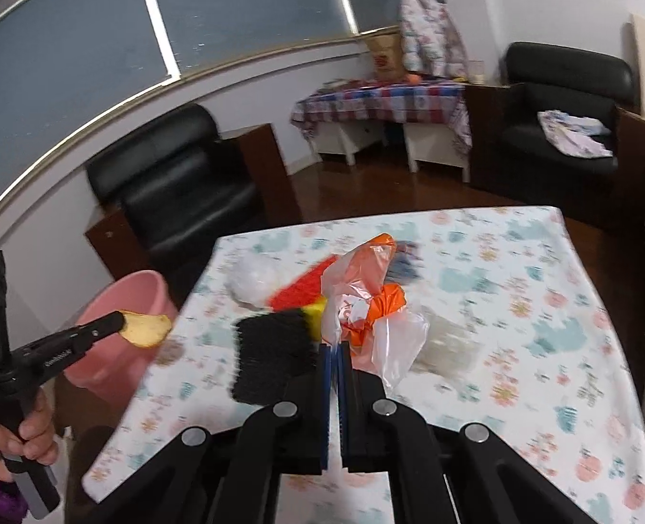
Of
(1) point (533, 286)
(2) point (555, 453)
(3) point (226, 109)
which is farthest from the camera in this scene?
(3) point (226, 109)

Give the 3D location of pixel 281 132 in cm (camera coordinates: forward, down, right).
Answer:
(200.8, -95.7, -30.7)

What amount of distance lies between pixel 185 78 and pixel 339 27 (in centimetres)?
138.9

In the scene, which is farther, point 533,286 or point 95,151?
point 95,151

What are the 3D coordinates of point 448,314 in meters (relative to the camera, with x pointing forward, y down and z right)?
(0.257, 0.049, 0.119)

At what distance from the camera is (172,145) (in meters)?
1.375

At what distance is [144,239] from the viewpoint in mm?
1090

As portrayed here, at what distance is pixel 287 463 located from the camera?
63 mm

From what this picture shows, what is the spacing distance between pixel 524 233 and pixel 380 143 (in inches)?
81.94

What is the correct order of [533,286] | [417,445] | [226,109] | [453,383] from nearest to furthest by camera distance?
[417,445] → [453,383] → [533,286] → [226,109]

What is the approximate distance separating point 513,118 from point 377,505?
4.957ft

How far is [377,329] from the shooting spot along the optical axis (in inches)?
5.16

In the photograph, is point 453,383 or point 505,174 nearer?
point 453,383

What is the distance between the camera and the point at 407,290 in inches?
11.61

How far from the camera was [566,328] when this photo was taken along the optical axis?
0.195 m

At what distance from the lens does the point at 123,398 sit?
295 mm

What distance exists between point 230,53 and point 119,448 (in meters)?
2.080

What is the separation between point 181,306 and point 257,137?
0.800 meters

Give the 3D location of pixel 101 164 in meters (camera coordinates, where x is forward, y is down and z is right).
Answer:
(1.193, -0.544, -1.196)

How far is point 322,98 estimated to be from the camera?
1780 mm

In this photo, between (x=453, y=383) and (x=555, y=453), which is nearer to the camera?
(x=555, y=453)

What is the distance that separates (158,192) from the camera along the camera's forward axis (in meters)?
1.326

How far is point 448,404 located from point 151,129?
5.804 feet
